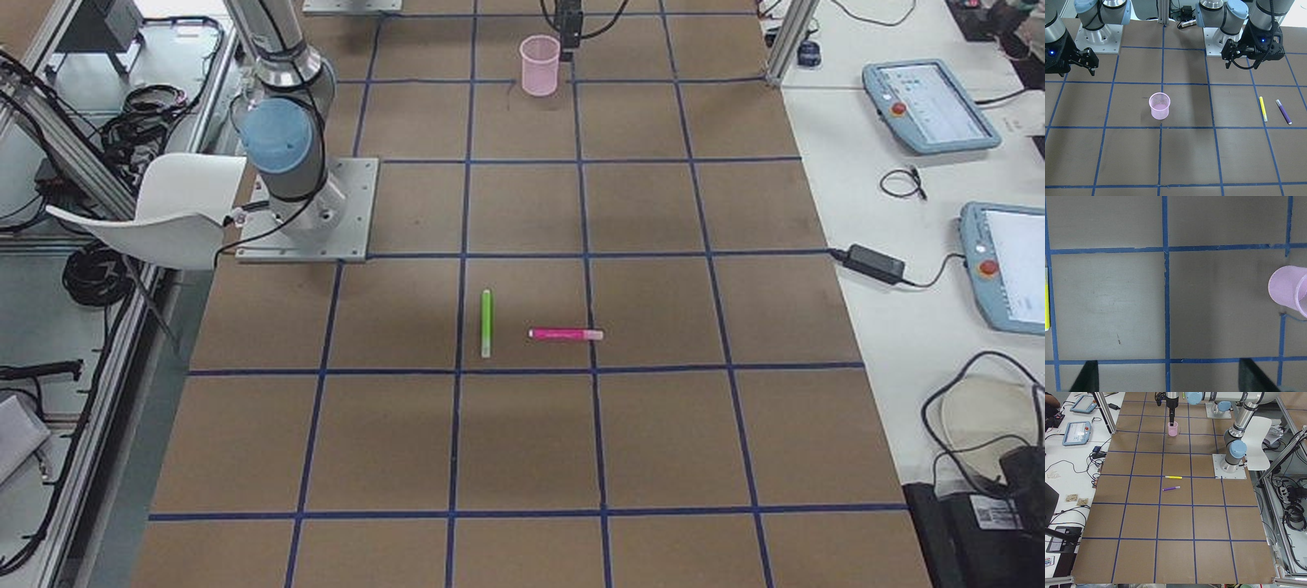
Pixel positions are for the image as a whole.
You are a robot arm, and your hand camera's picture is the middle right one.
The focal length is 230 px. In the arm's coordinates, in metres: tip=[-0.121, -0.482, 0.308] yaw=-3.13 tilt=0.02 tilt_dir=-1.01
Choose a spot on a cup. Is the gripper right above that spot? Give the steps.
Cup: pixel (1289, 290)
Where the gripper would land: (1158, 294)
Gap right in the picture: about 0.221 m
Gap up in the picture: about 0.014 m
Picture right, in the arm's axes = (cos(yaw), sin(yaw)) = (cos(-3.13), sin(-3.13)) = (-1.000, -0.012)
Picture up, in the arm's axes = (-sin(yaw), cos(yaw)) = (0.012, -1.000)
Move = gap right * picture right + gap up * picture up = 0.221 * (-1.000, -0.012) + 0.014 * (0.012, -1.000) = (-0.221, -0.017) m
Target = tip + move = (-0.121, -0.482) + (-0.221, -0.017) = (-0.342, -0.499) m
Length of the move = sqrt((-0.221)^2 + (-0.017)^2) = 0.222 m
Lined up (within 0.02 m)? 0.222 >= 0.02, so no
